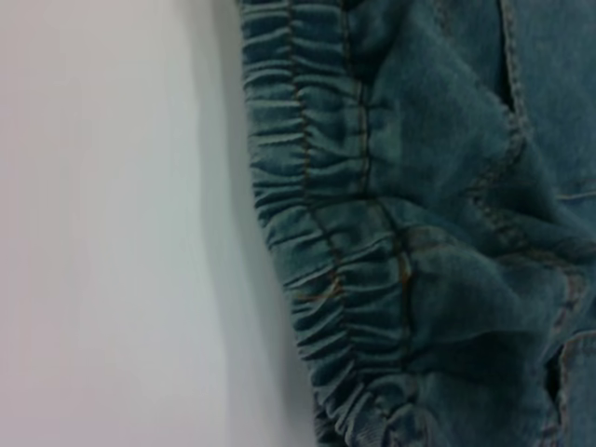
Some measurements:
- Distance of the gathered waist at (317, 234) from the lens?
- 19.3 centimetres
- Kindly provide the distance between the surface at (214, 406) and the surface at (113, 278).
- 5.1 centimetres
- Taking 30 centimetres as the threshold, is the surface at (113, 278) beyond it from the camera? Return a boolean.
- false
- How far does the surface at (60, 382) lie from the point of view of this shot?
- 16.0 centimetres
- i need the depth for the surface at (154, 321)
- 17.4 centimetres
